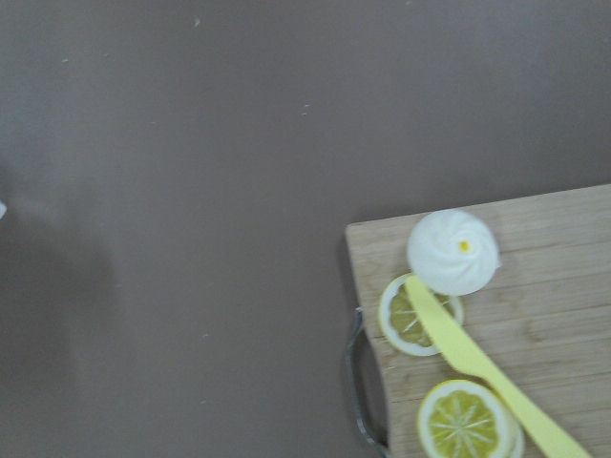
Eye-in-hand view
depth to point (563, 397): 300mm
viewer distance to point (28, 359): 341mm
range to point (226, 290): 341mm
